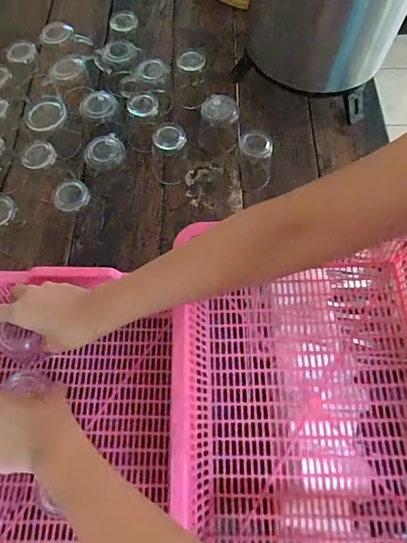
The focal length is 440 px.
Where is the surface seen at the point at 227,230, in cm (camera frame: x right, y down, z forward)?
(2.1, -4.1, 40.1)

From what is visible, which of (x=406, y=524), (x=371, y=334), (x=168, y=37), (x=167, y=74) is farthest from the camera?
(x=168, y=37)

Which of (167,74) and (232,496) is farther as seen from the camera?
(167,74)

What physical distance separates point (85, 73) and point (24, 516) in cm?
63.6

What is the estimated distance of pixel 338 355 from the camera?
0.58m

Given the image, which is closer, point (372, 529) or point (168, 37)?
point (372, 529)

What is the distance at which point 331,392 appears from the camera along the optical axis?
22.36 inches

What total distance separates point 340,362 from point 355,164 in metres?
0.30

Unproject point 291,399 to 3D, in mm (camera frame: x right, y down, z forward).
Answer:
(104, 144, 571)

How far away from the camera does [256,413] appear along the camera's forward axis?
572mm

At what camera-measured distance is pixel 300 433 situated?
559 mm

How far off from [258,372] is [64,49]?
0.64 metres

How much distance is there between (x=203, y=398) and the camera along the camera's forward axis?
0.58 m

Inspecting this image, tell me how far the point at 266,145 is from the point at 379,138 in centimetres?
26.2

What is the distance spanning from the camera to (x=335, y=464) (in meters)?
0.55

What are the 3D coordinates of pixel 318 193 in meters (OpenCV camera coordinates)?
(0.096, -0.068, 0.365)

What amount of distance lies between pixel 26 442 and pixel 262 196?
18.58 inches

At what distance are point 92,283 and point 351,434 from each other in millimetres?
350

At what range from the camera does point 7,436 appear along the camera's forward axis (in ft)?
1.43

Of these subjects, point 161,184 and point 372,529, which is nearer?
point 372,529

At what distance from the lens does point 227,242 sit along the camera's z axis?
405mm

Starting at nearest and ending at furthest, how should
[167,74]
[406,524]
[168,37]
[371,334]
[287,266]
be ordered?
[287,266] < [406,524] < [371,334] < [167,74] < [168,37]

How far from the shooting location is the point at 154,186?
720 mm
